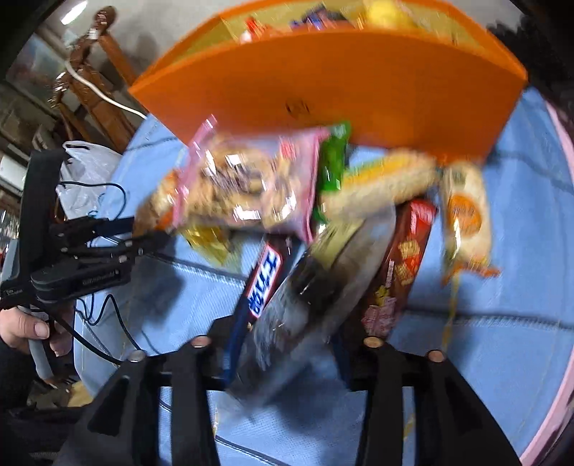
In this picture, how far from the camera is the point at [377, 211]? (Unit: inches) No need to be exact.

approx. 5 inches

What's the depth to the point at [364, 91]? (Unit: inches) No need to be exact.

approx. 5 inches

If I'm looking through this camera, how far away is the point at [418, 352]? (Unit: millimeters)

approx. 122 millimeters

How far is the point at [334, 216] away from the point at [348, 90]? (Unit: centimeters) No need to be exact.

approx. 9 centimeters

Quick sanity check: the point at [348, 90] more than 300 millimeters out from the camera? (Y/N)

N

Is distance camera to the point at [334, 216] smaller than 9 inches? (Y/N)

Y

